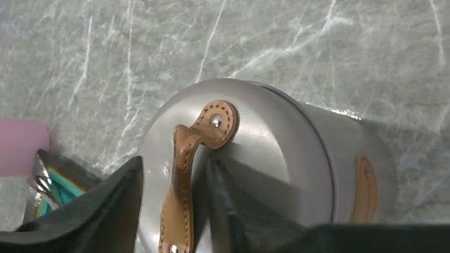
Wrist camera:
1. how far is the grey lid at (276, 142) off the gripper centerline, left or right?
42 mm right
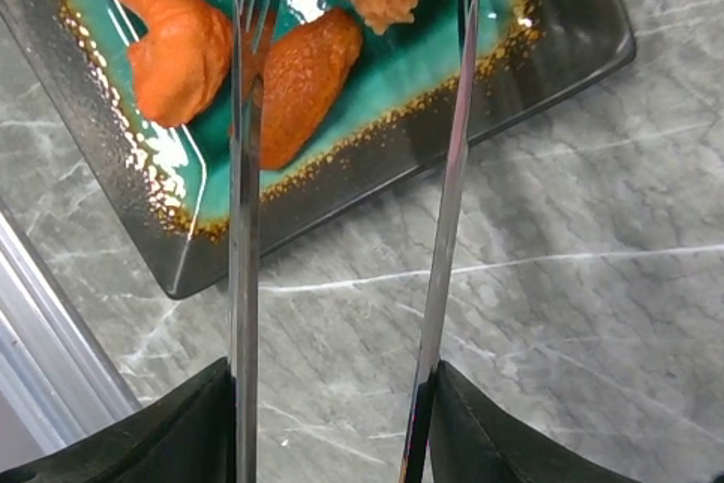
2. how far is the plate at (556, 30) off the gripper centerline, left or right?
68 mm right
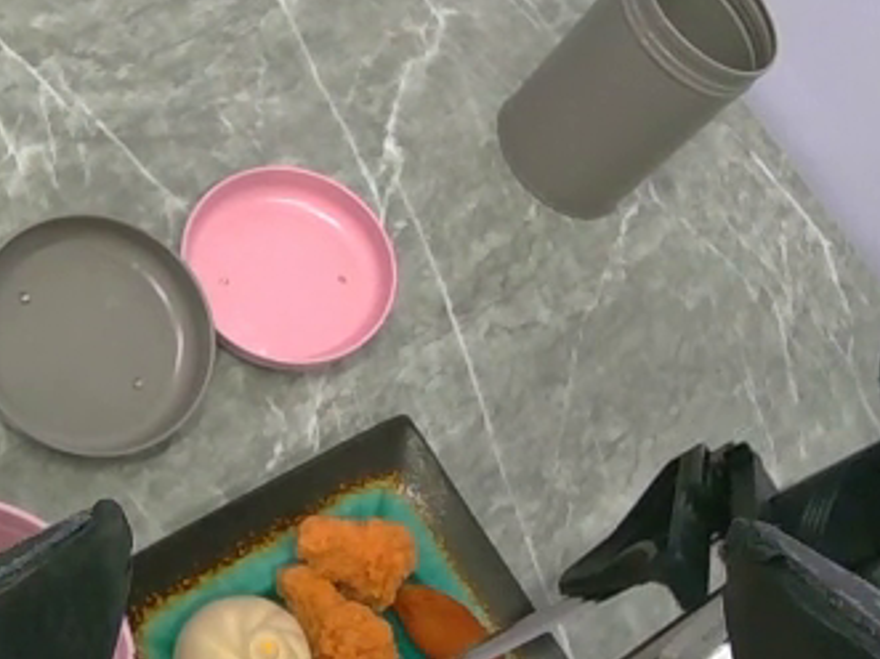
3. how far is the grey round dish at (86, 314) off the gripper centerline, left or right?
175 mm left
